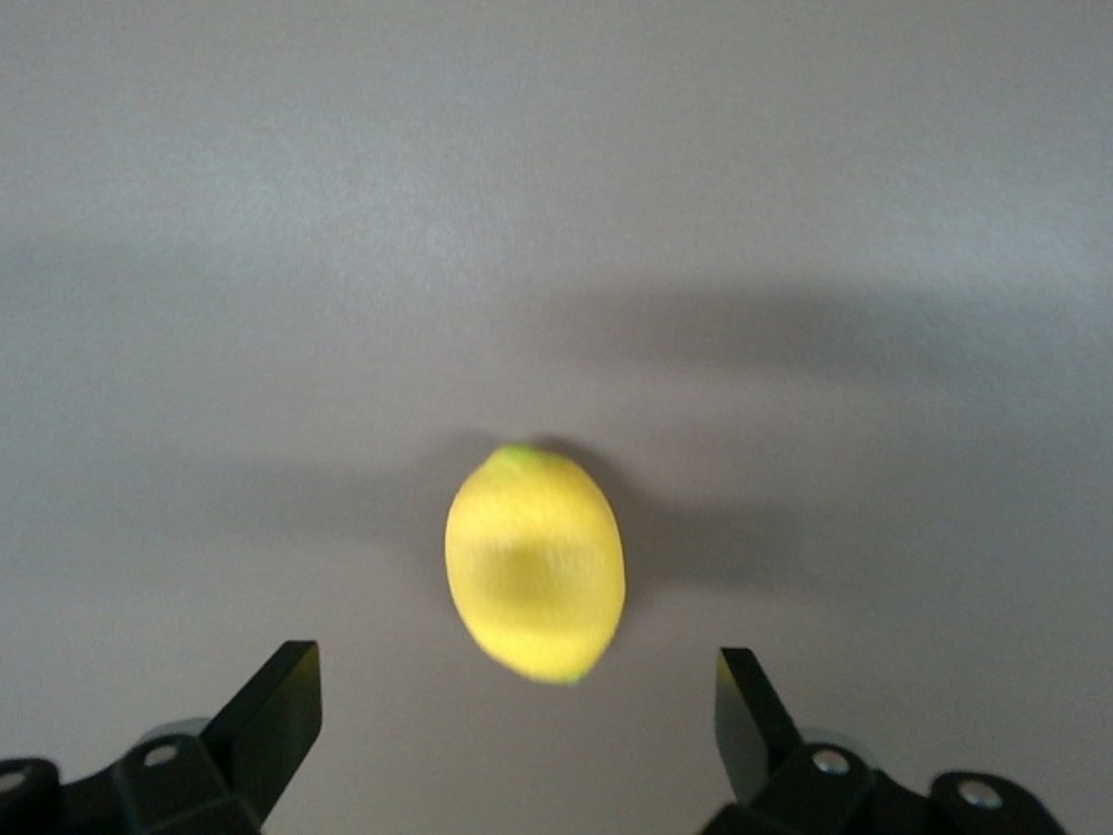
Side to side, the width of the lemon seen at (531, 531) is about 6 centimetres.
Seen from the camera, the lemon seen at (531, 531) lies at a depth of 23 centimetres.
